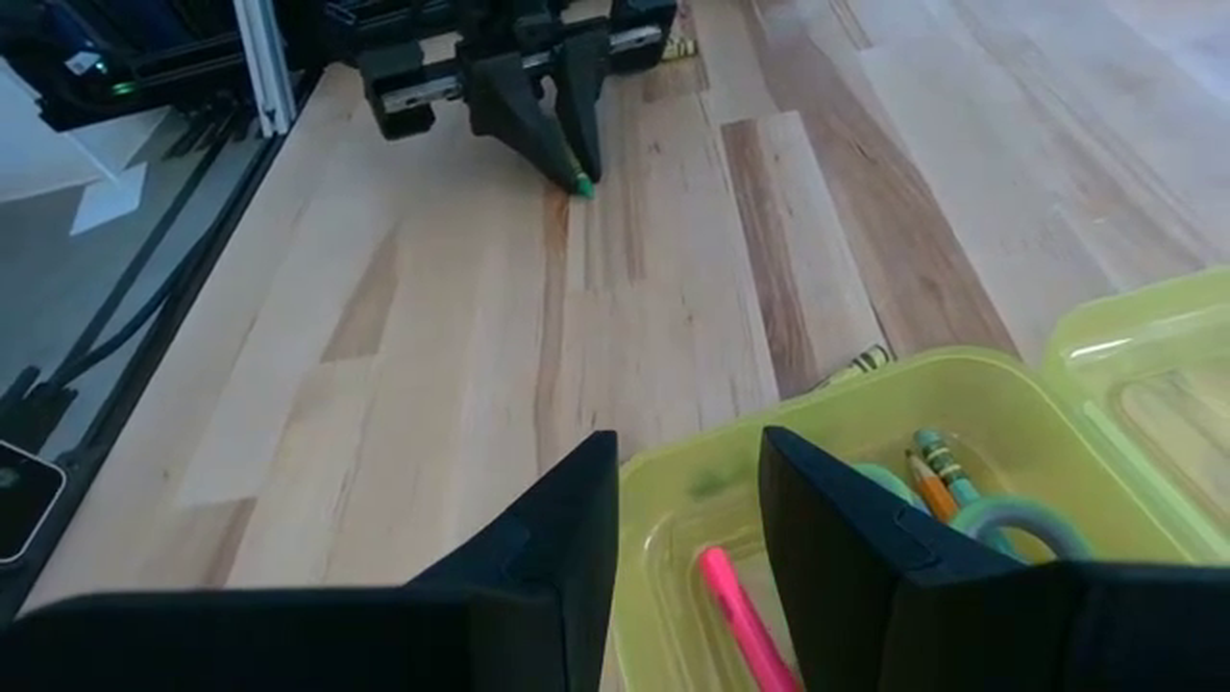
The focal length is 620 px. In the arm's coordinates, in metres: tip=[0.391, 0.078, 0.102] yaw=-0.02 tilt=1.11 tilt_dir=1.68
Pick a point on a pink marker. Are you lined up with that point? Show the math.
Pink marker: at (740, 614)
Where the gripper would land, going straight down: (747, 629)
Gap right in the picture: about -0.001 m
Gap up in the picture: about 0.004 m
Picture right, in the arm's axes = (cos(yaw), sin(yaw)) = (cos(-0.02), sin(-0.02)) = (1.000, -0.020)
Picture up, in the arm's axes = (-sin(yaw), cos(yaw)) = (0.020, 1.000)
Move = gap right * picture right + gap up * picture up = -0.001 * (1.000, -0.020) + 0.004 * (0.020, 1.000) = (-0.001, 0.004) m
Goal = tip + move = (0.391, 0.078) + (-0.001, 0.004) = (0.390, 0.082) m
Distance to move = sqrt((-0.001)^2 + 0.004^2) = 0.004 m
Lined up (within 0.02 m)? 0.004 < 0.02, so yes
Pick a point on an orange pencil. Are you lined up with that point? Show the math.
Orange pencil: at (940, 500)
Where the gripper would land, going straight down: (747, 629)
Gap right in the picture: about 0.063 m
Gap up in the picture: about 0.033 m
Picture right, in the arm's axes = (cos(yaw), sin(yaw)) = (cos(-0.02), sin(-0.02)) = (1.000, -0.020)
Picture up, in the arm's axes = (-sin(yaw), cos(yaw)) = (0.020, 1.000)
Move = gap right * picture right + gap up * picture up = 0.063 * (1.000, -0.020) + 0.033 * (0.020, 1.000) = (0.064, 0.032) m
Goal = tip + move = (0.391, 0.078) + (0.064, 0.032) = (0.455, 0.110) m
Distance to move = sqrt(0.064^2 + 0.032^2) = 0.072 m
Lined up (within 0.02 m)? 0.072 >= 0.02, so no
